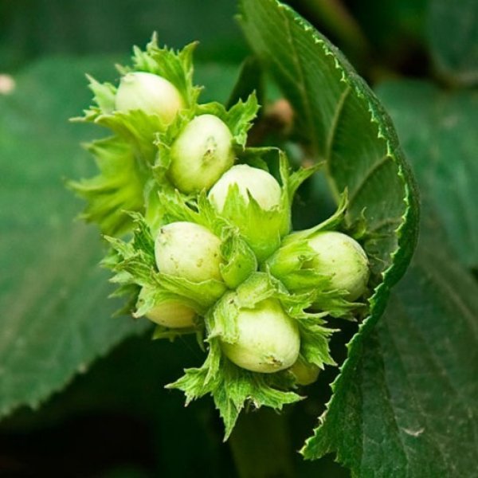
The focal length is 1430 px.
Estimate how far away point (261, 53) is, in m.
0.424
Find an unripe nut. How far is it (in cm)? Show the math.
Pixel: (264, 338)
Opposite edges: (239, 366), (287, 315)
Size in pixels = sqrt((287 - 239)^2 + (366 - 315)^2) = 70 px
Real size: about 1.6 cm
Depth = focal length * real size / size in pixels = 1430 * 1.6 / 70 = 32.7 cm
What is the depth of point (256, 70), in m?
0.425
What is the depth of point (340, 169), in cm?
41.0
